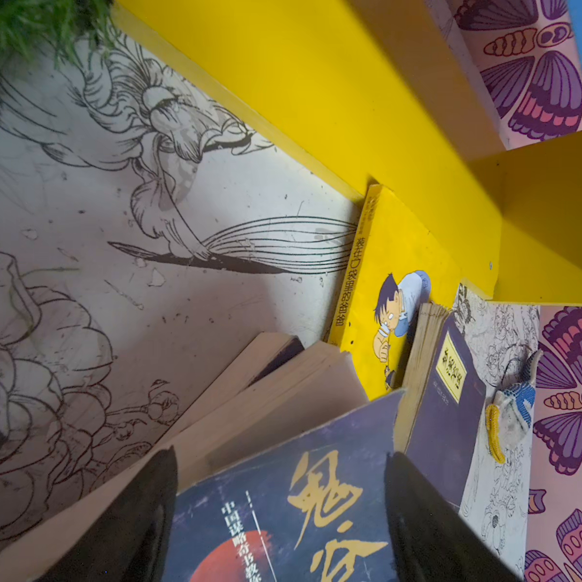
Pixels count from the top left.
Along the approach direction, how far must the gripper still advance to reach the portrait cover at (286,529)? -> 1.5 centimetres.
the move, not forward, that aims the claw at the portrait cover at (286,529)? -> 0.4 centimetres to the right, then 5.5 centimetres down.
